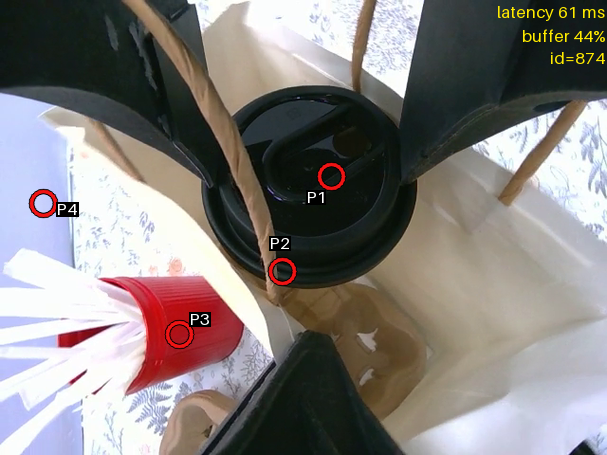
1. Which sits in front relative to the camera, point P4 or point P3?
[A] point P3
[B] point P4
[A] point P3
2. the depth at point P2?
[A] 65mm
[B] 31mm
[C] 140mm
[C] 140mm
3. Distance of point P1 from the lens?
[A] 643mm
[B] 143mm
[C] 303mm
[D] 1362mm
[B] 143mm
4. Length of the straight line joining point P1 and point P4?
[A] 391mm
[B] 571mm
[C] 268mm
[B] 571mm
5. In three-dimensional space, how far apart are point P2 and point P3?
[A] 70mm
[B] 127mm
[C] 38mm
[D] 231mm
[D] 231mm
